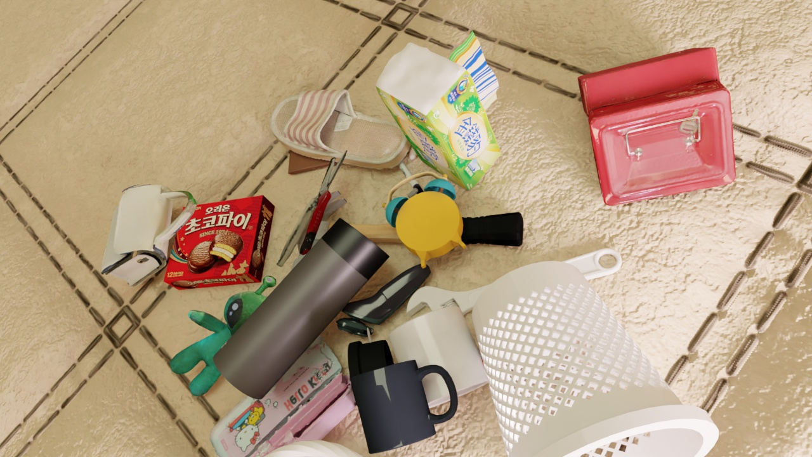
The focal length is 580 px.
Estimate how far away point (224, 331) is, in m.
0.77
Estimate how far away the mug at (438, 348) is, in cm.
67.9
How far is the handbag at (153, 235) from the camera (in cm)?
92.9
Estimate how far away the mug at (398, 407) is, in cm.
59.8
